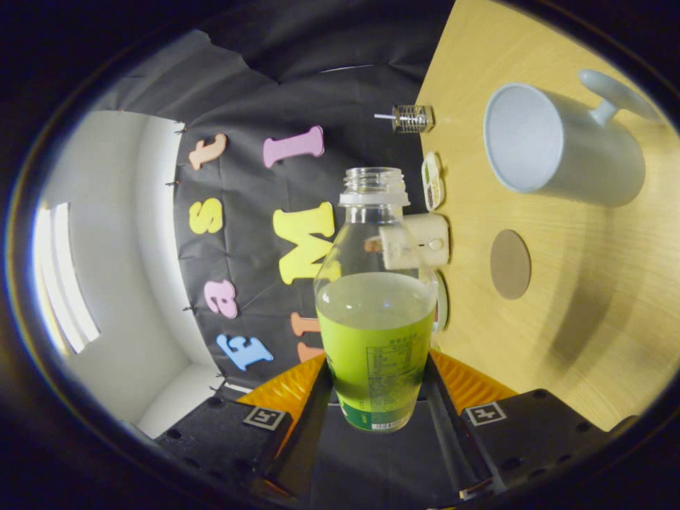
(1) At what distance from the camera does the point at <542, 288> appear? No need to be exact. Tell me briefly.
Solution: Around 17 cm.
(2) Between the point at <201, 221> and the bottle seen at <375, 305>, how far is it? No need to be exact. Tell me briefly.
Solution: About 114 cm.
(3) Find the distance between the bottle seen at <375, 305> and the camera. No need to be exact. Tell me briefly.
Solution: Approximately 9 cm.
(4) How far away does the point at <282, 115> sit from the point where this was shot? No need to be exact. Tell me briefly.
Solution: That's 79 cm.
